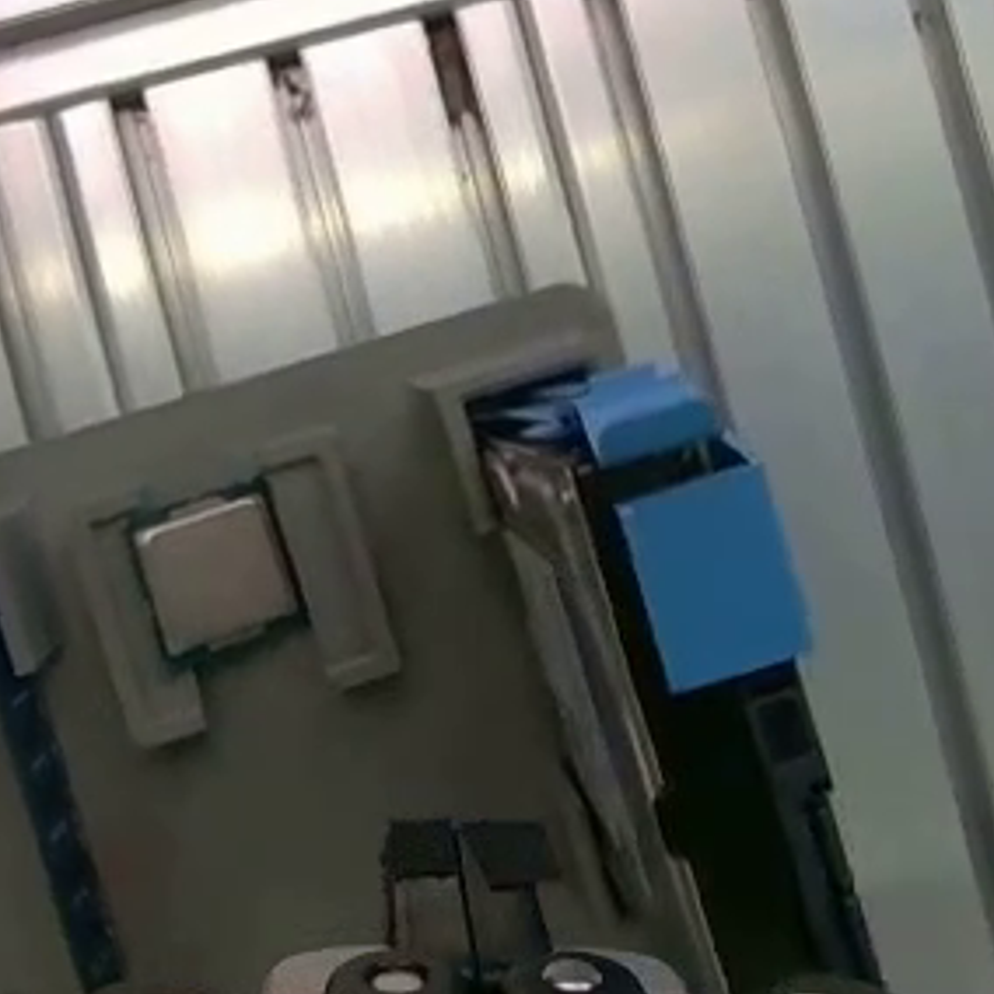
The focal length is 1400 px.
Suppose each object is pasted where the other one was. Is the small chip seen at (x=211, y=579) now to the left or right of the disk? right
With x increasing toward the image's left edge, which of the disk or the small chip seen at (x=211, y=579) has the smaller x? the disk
